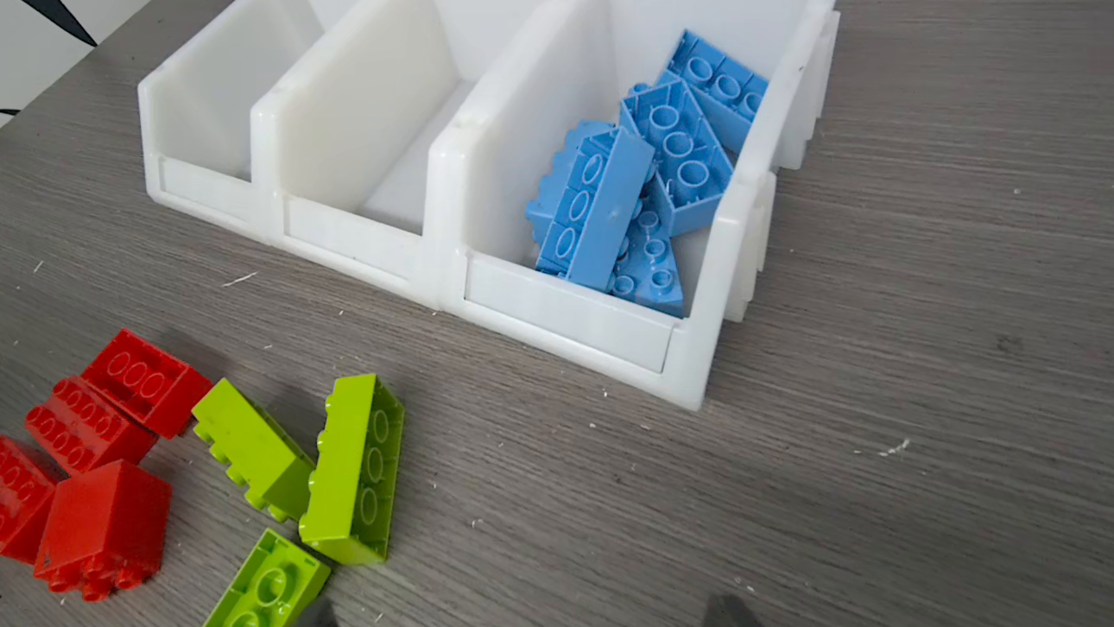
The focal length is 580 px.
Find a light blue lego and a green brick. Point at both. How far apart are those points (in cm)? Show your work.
Light blue lego: at (616, 156), depth ≈ 23.8 cm
Green brick: at (281, 574), depth ≈ 22.5 cm
Gap in the image plane ≈ 20.1 cm
Depth gap = 23.8 - 22.5 = 1.3 cm
Straight-line distance = sqrt(gap in the image plane^2 + depth gap^2) = sqrt(20.1^2 + 1.3^2) = 20.1 cm
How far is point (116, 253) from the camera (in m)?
0.402
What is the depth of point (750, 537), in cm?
20.5
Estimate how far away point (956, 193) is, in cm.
26.2
